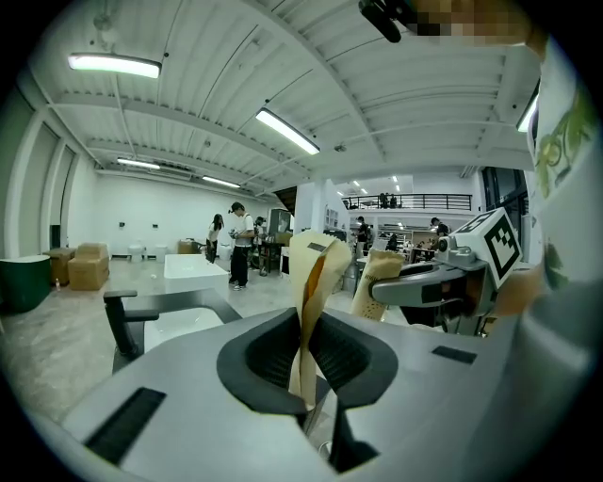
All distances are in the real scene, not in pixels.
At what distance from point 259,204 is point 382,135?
189.96 inches

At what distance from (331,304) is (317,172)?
135.44 inches

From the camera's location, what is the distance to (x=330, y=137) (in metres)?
2.44

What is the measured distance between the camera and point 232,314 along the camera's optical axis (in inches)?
22.19

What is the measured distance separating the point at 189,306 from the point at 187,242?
4735 mm

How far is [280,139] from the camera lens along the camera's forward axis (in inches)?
103.41

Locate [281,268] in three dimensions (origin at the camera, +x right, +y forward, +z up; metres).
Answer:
(-0.556, 3.741, -0.764)

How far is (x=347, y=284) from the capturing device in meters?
3.36

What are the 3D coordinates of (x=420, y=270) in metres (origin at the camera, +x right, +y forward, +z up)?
(0.169, 0.167, -0.043)

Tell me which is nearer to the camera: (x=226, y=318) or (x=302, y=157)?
(x=226, y=318)

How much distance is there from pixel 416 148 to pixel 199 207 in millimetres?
6556

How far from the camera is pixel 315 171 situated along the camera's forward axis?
12.856ft

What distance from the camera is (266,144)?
2798 millimetres

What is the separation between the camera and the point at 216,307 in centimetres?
59.8

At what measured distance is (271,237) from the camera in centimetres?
452.8

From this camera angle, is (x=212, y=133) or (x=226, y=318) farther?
(x=212, y=133)

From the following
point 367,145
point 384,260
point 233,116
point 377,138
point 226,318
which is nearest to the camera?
point 384,260

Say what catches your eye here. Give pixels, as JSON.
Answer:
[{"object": "tan paper wrapper", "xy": [314, 281]}]
